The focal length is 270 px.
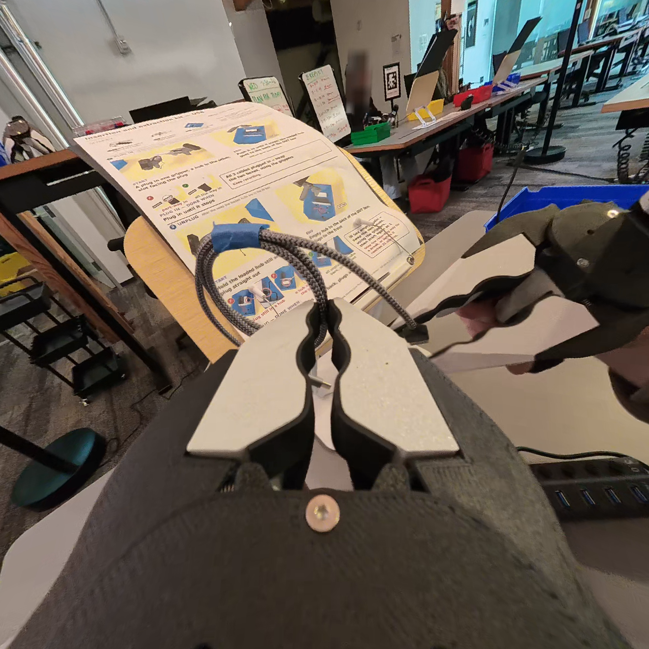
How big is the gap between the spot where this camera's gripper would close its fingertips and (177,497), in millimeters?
103

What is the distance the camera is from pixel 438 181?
2575mm

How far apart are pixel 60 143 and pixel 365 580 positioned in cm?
442.3

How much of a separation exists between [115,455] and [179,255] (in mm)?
1600

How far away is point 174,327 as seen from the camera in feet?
7.314

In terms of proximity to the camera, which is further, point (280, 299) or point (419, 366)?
point (280, 299)

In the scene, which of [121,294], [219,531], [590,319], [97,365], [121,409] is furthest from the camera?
[121,294]

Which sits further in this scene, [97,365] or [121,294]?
[121,294]

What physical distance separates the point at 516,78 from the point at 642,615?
13.781 ft

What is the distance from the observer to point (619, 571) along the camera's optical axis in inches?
9.19

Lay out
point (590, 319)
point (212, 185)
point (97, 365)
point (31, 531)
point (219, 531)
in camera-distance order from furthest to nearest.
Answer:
point (97, 365), point (31, 531), point (212, 185), point (590, 319), point (219, 531)

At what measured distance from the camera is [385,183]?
2783 mm

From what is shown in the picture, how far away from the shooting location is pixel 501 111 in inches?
104.89

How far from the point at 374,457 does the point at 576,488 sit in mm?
324

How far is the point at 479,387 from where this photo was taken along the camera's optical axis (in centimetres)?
39.2

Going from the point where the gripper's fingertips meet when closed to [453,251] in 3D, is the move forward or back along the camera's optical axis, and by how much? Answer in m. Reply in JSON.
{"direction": "forward", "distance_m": 0.539}

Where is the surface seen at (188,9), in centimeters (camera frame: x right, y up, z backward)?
(-157.9, 366.4, -316.9)

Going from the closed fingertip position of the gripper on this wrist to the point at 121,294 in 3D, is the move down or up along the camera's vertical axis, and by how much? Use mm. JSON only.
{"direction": "up", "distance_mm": 328}

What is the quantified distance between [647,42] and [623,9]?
2.585ft

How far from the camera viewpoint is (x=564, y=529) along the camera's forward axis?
0.859 ft

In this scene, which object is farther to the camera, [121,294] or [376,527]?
[121,294]

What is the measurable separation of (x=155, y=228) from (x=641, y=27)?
7.005 m

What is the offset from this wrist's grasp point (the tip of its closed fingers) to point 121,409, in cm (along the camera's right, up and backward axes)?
(-121.6, -52.0, -148.8)

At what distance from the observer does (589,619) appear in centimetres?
4.1

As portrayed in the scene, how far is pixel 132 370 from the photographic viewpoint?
191.1 cm

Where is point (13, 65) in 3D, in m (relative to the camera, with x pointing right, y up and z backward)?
(-2.939, 2.447, -2.575)

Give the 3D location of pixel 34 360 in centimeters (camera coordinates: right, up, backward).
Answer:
(-158.2, -19.9, -148.8)
